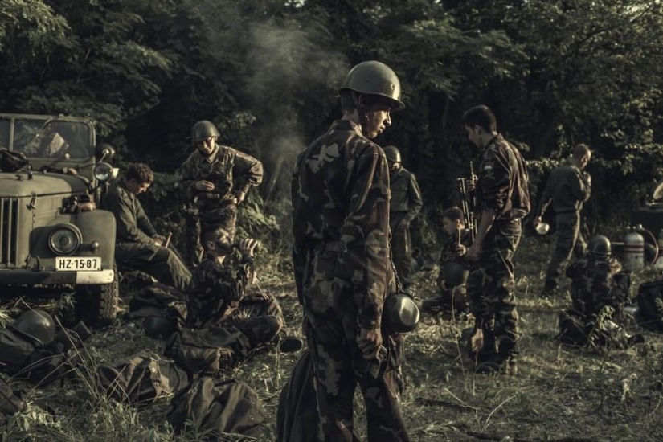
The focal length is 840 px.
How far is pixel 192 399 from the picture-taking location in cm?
436

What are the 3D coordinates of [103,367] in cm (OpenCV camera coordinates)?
(-134, 86, 491)

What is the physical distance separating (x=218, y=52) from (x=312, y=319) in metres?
8.77

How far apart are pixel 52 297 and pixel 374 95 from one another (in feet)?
16.7

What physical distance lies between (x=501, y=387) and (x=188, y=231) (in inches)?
179

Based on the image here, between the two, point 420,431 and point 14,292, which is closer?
point 420,431

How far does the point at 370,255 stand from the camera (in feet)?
10.7

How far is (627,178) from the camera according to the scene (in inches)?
557

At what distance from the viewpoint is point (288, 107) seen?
12.1 metres

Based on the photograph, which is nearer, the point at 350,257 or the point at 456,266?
the point at 350,257

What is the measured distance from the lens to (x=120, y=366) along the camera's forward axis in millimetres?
4938

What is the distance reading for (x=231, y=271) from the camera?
18.8 feet

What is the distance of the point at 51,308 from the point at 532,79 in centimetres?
898

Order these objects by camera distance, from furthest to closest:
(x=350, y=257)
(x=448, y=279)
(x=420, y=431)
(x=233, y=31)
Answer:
(x=233, y=31)
(x=448, y=279)
(x=420, y=431)
(x=350, y=257)

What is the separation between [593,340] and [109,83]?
287 inches

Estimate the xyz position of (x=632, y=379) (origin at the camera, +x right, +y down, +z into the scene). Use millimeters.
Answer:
(2001, 1057, 5559)

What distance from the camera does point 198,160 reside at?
842 centimetres

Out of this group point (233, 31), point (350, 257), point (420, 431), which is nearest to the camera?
point (350, 257)

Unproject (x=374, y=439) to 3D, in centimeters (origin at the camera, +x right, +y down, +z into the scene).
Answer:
(18, 91, 347)

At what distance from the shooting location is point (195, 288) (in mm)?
5777

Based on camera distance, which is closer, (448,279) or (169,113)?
(448,279)

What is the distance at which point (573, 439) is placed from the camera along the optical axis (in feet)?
14.7

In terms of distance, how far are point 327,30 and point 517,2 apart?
10.3ft
